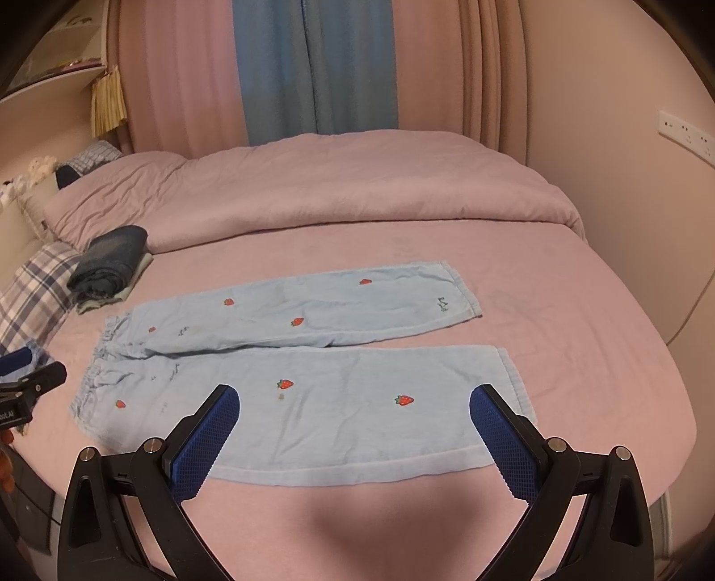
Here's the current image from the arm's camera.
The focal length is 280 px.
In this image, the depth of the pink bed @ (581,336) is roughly 28.6 centimeters.
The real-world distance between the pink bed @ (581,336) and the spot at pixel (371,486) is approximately 32.6 centimeters.
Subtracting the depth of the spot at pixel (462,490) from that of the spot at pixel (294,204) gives 34.3 centimeters.
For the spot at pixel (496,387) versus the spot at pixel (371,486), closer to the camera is the spot at pixel (371,486).
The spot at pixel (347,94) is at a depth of 92.9 centimeters.
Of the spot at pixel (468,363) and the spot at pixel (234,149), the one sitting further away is the spot at pixel (234,149).
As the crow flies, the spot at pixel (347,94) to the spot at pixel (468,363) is 117.1 centimeters.
